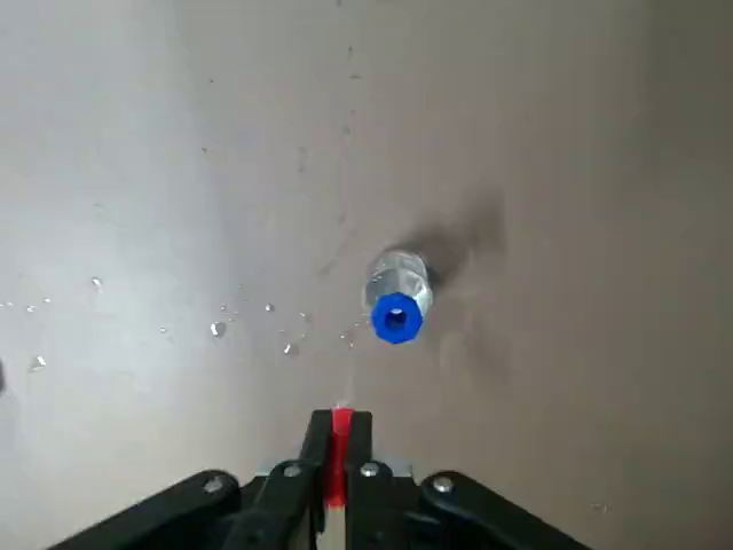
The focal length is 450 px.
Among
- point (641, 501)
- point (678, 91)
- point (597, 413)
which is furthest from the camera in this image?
point (641, 501)

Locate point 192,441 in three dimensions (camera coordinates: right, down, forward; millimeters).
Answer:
(-187, 176, 472)

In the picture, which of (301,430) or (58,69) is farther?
(301,430)

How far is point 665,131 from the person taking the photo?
0.364 meters

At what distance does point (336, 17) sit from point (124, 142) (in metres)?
0.210

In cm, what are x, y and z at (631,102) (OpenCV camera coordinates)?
(21.5, -14.2, 35.9)

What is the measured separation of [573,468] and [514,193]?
299mm

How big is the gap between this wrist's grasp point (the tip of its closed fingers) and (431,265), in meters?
0.266

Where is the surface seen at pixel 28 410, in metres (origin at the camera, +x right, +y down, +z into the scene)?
(-0.362, 0.143, 0.468)

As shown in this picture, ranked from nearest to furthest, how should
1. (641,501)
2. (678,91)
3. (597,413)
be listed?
1. (678,91)
2. (597,413)
3. (641,501)

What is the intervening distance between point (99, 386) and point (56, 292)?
0.346 feet

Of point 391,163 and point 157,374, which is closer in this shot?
point 391,163

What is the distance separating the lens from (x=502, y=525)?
87 millimetres

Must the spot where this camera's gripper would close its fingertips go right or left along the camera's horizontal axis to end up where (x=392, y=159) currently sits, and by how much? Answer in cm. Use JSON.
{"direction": "right", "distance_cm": 2.9}

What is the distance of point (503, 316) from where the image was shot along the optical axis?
16.43 inches

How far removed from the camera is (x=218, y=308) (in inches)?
16.77

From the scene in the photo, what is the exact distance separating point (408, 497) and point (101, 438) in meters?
0.491

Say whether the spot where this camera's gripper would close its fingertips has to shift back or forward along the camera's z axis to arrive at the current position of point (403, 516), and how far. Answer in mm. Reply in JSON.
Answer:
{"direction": "back", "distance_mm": 69}

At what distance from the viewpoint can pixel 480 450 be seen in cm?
46.2

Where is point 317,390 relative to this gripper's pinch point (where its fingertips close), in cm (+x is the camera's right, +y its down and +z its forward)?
(-4.2, 6.0, 29.2)

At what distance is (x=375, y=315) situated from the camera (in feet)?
1.013

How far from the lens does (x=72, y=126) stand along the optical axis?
0.381m

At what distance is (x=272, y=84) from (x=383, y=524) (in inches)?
14.18

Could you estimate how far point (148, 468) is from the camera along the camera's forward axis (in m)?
0.484

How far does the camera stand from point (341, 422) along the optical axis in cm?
14.3

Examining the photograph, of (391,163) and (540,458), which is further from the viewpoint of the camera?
(540,458)

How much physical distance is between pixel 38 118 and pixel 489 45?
15.19 inches
